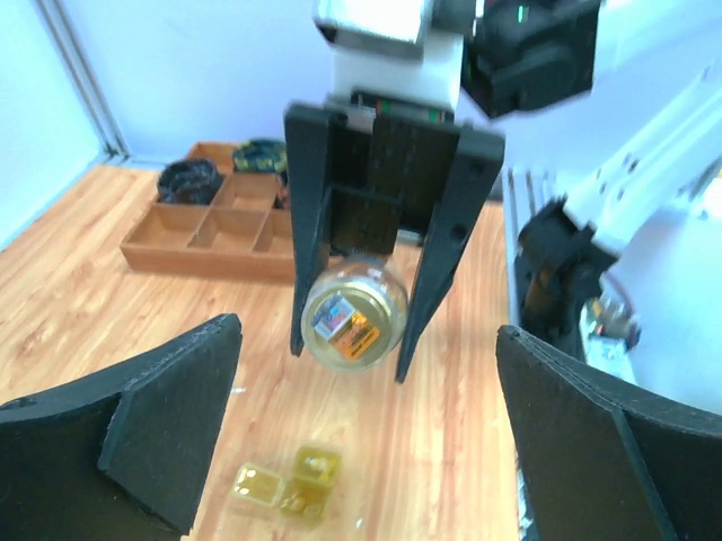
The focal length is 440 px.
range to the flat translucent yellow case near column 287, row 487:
39.6 centimetres
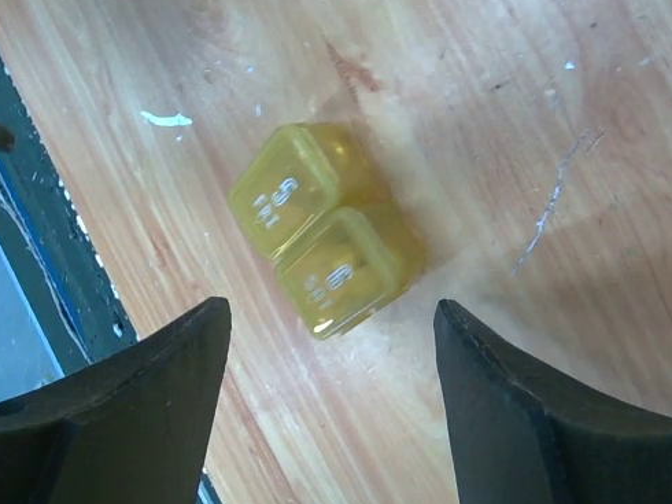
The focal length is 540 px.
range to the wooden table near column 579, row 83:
12.2 centimetres
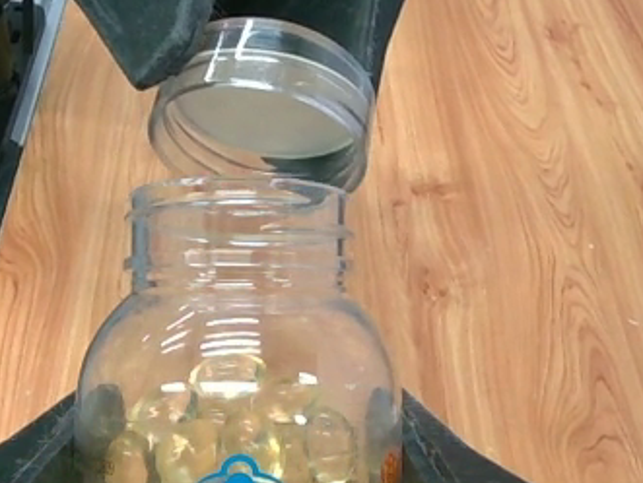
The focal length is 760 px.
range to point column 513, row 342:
47.5 centimetres
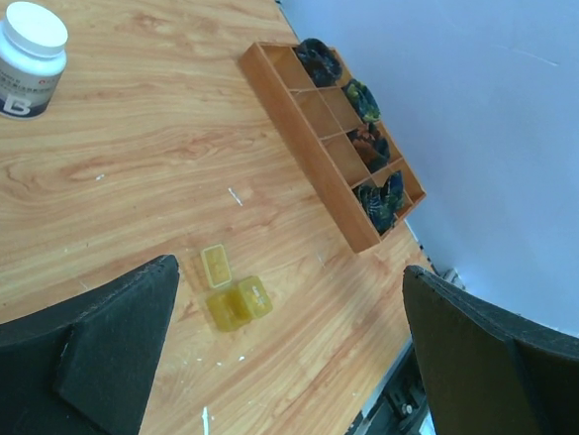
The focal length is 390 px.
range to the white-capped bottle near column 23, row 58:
28.2 centimetres
